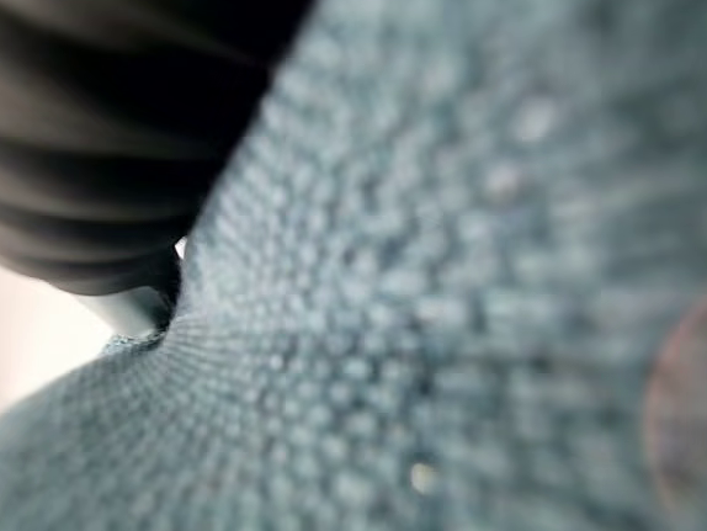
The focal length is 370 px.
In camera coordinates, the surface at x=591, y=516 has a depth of 43 mm.
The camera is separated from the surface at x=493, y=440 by 35 mm.
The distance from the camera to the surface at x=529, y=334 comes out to 36 mm.
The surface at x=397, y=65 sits 34 mm from the camera.
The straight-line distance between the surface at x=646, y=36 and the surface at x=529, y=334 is 25 mm.
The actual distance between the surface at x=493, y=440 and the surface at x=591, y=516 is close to 23 mm.
